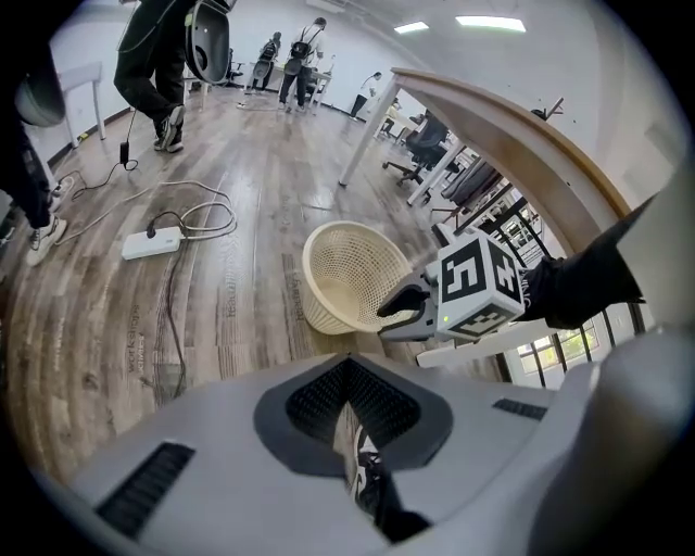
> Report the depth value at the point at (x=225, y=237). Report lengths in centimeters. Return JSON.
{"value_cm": 50.2}
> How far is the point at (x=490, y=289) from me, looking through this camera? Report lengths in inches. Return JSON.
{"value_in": 3.9}
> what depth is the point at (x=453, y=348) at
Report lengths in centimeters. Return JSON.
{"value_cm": 44.7}
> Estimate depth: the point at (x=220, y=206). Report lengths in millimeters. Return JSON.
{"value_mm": 552}
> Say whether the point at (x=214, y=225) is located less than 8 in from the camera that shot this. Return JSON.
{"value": false}
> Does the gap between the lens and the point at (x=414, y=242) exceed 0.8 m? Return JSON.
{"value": true}
